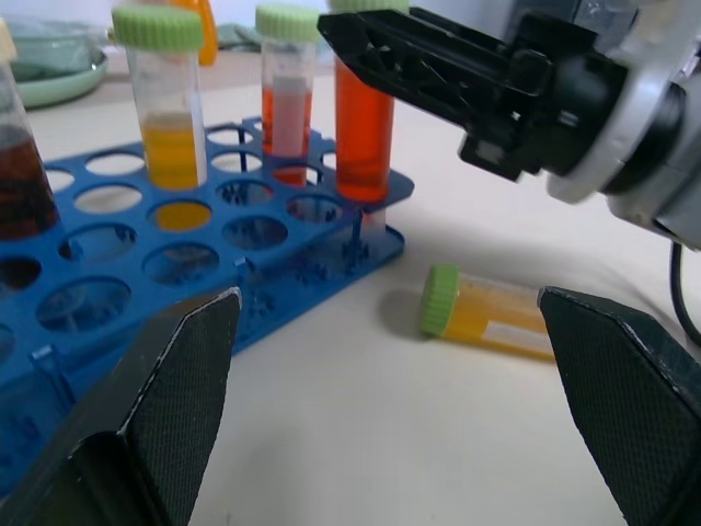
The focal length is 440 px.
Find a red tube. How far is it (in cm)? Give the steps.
Location: (364, 121)
Edge pixels: (335, 130), (391, 130)
Size in pixels = 391 − 335 = 56 px
True size ≈ 2.7 cm
Distance from the camera = focal length × true size ÷ size in pixels = 440 × 2.7 ÷ 56 = 21.2 cm
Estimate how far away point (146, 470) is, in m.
0.059
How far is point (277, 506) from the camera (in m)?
0.138
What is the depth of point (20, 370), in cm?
12.2
